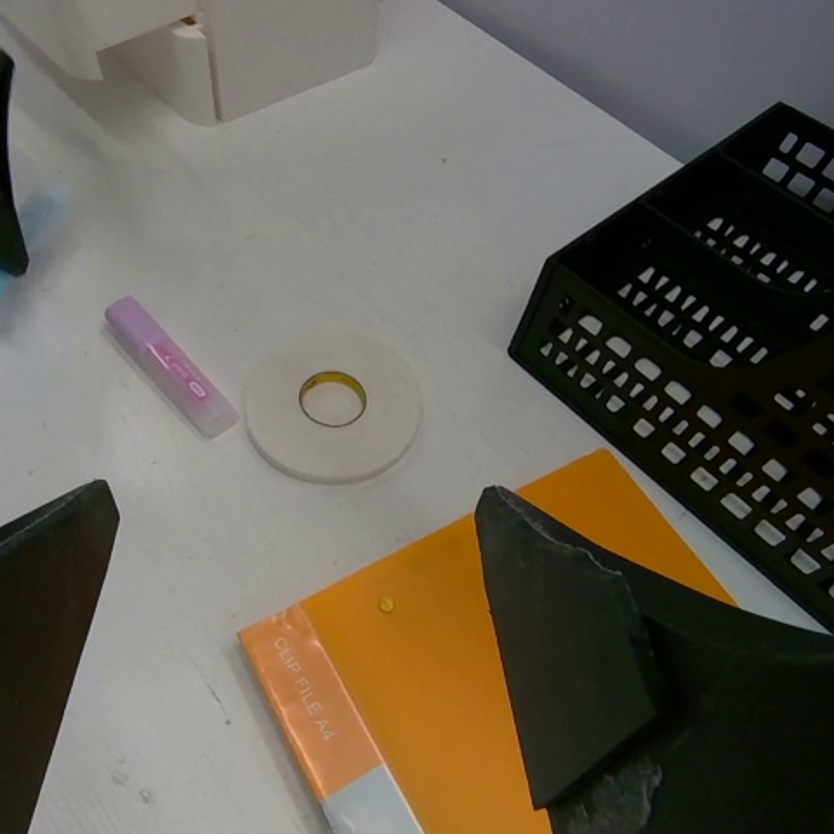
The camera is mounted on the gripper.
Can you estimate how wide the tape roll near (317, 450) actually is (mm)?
108 mm
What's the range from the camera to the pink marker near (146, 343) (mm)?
429 mm
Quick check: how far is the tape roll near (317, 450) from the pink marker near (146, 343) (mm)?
129 mm
